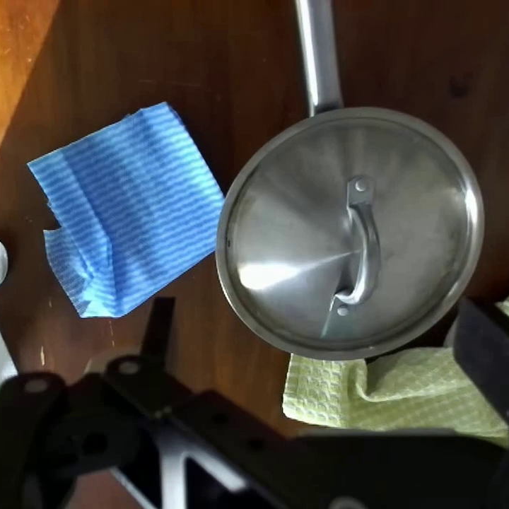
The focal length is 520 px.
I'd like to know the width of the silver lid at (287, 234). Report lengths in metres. 0.189 m
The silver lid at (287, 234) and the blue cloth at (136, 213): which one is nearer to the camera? The silver lid
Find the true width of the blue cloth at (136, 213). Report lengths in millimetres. 160 mm
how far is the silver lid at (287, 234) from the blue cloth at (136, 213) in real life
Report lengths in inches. 5.4 in
